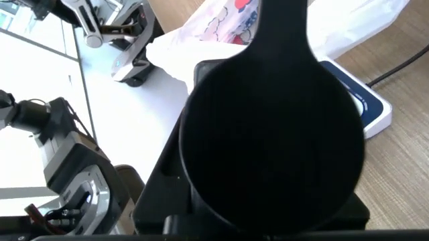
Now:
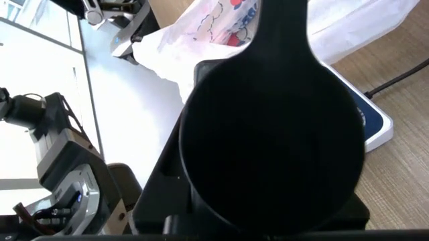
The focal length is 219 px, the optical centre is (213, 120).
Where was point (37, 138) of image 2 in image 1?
[43, 143]
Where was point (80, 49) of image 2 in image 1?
[75, 57]
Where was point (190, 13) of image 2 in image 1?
[197, 16]
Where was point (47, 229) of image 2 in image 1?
[58, 230]
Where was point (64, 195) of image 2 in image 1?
[73, 196]
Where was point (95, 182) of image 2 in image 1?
[105, 182]
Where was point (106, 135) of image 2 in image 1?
[104, 142]
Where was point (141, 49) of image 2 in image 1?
[152, 50]
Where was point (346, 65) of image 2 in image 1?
[346, 61]
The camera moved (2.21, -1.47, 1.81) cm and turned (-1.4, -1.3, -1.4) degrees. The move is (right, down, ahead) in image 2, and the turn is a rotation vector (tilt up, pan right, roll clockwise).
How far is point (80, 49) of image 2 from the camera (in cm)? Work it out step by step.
Same point in image 1: (75, 57)
Lens distortion: small
Corrected for the turn = (75, 57) rotated by (1.4, 1.3, 1.4) degrees = (82, 49)
Parallax in x = 82 - 80 = 2 px, too small to triangulate
Estimated depth ≈ 275.1 cm
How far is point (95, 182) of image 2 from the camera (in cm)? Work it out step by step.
Same point in image 1: (105, 182)
Lens distortion: small
Corrected for the turn = (105, 182) rotated by (1.4, 1.3, 1.4) degrees = (110, 173)
Parallax in x = 110 - 95 = 15 px
Pixels from centre = 110 - 213 = -103 px
Depth = (focal length * move right - pixels from centre * move ahead) / parallax = (219 * 2.21 - (-103) * 1.81) / 15 = (483.99 - (-186.43)) / 15 = 670.42 / 15 = 44.7 cm
